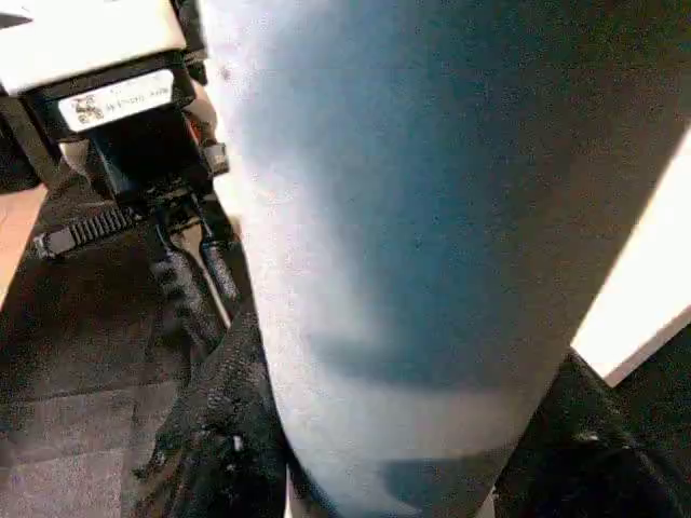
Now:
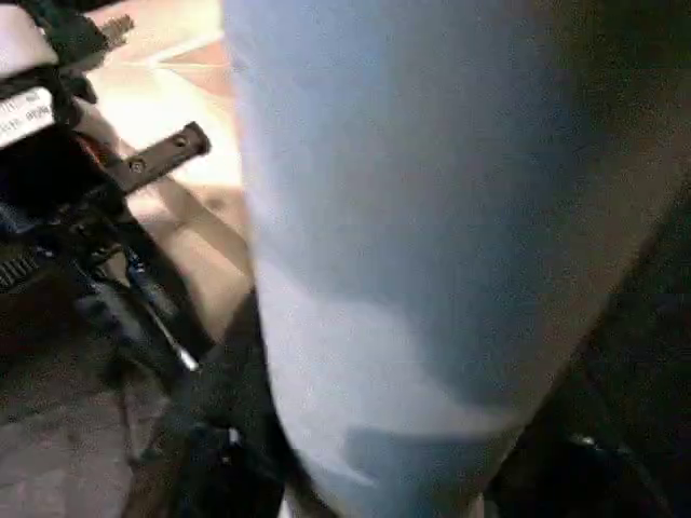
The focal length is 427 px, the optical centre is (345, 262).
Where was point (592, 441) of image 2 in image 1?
on the gripper
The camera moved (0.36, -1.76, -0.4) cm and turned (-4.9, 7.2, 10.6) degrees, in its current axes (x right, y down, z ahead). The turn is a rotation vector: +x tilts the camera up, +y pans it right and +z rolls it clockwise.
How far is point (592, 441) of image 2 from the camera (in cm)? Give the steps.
Same point in image 1: it moves with the camera, so can't triangulate
Depth by eye ≈ 6.5 cm
